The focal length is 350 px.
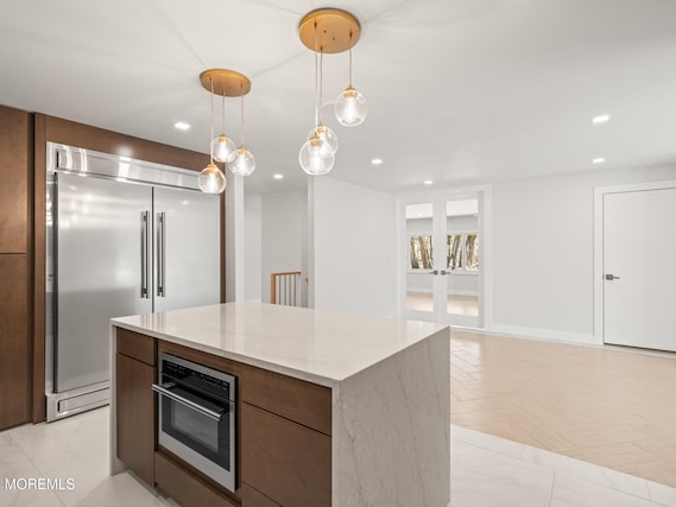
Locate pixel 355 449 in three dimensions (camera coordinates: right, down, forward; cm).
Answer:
(6, 64, 114)

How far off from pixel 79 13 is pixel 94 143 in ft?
5.61

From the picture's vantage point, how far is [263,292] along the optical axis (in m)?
7.04

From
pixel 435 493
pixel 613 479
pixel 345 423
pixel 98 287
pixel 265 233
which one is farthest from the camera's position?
pixel 265 233

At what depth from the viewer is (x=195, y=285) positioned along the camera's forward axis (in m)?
3.73

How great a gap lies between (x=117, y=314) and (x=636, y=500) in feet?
12.7

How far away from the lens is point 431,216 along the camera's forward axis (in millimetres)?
6461

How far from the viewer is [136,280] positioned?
328cm

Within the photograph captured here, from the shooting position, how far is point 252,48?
6.39ft

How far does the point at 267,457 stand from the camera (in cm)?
131

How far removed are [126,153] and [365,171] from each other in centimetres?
288

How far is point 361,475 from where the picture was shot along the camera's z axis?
116cm

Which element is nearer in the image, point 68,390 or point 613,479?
point 613,479

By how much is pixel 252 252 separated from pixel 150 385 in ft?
17.4

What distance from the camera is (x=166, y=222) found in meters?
3.50

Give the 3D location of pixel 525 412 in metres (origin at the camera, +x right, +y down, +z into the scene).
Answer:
(1.54, 1.31, 2.90)

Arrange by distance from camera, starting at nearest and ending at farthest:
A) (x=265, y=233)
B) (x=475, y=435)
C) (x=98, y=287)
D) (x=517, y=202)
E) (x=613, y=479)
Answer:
1. (x=613, y=479)
2. (x=475, y=435)
3. (x=98, y=287)
4. (x=517, y=202)
5. (x=265, y=233)

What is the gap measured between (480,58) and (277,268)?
17.5ft

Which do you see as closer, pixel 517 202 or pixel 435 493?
pixel 435 493

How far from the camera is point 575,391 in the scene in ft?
10.9

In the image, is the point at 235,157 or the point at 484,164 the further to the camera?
the point at 484,164

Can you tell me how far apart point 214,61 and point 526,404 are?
3.53 m

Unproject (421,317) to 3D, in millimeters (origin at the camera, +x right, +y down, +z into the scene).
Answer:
(1560, 1207, 6609)
